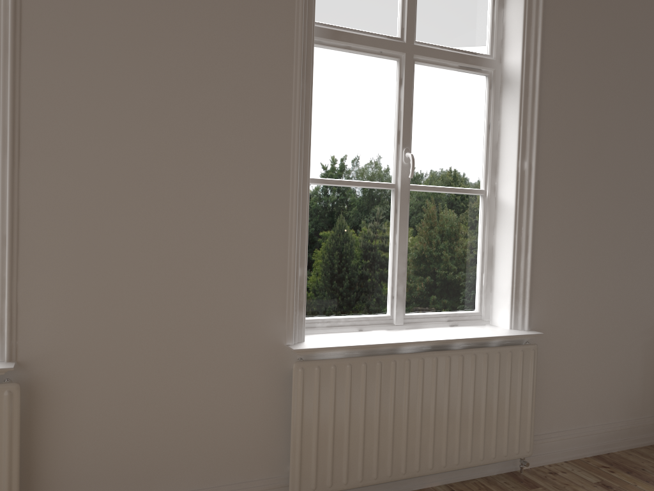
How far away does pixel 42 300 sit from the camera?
185 cm

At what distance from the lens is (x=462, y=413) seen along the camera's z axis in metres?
2.48

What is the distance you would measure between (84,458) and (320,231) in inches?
49.0

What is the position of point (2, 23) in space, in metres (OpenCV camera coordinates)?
(-1.02, -0.70, 1.78)

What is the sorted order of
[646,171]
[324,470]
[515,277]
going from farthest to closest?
[646,171] → [515,277] → [324,470]

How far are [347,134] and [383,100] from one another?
0.24 m

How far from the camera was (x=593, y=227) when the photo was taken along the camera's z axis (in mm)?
2857

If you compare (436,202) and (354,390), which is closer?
(354,390)

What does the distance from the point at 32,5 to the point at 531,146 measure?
6.92 ft

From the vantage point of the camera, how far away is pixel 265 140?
2.14m

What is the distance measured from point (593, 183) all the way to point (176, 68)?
2073 mm

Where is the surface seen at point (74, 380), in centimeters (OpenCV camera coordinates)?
(-85, 45, 190)

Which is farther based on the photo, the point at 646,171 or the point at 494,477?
the point at 646,171

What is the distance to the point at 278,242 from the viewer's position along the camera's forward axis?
2.18m

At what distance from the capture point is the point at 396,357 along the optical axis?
233 cm

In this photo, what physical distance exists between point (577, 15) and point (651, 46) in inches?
21.2

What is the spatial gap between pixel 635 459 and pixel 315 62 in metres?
2.51

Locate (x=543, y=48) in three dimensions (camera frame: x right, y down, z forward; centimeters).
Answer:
(102, -93, 266)

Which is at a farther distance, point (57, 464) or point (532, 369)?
point (532, 369)

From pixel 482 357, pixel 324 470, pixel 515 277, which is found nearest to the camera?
pixel 324 470

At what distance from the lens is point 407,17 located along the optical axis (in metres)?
2.56

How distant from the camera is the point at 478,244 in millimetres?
2827

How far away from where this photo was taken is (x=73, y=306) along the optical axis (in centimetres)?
189
